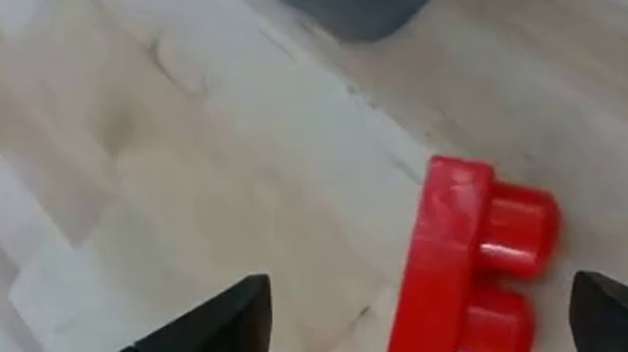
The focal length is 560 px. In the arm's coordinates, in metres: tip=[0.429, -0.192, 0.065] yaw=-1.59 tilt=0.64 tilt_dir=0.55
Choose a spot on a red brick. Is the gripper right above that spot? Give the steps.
Red brick: pixel (465, 293)
Going straight down, the gripper lands at: (481, 297)
Error right in the image ≈ -0.003 m
Error up in the image ≈ 0.001 m
Image right, in the arm's axes = (cos(yaw), sin(yaw)) = (cos(-1.59), sin(-1.59)) = (-0.019, -1.000)
Image up, in the arm's axes = (-sin(yaw), cos(yaw)) = (1.000, -0.019)
Move = error right * image right + error up * image up = -0.003 * (-0.019, -1.000) + 0.001 * (1.000, -0.019) = (0.001, 0.003) m
New position = tip + move = (0.429, -0.192) + (0.001, 0.003) = (0.430, -0.189) m
Length of the move = sqrt(0.001^2 + 0.003^2) = 0.003 m
Lined up (within 0.02 m)? 0.003 < 0.02, so yes
